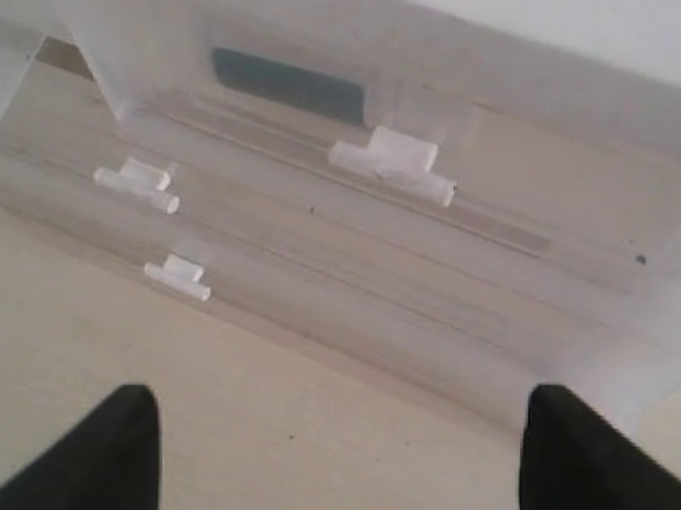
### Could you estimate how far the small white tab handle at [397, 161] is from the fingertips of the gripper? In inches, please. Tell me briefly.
roughly 3 inches

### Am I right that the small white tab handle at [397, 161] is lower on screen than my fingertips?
no

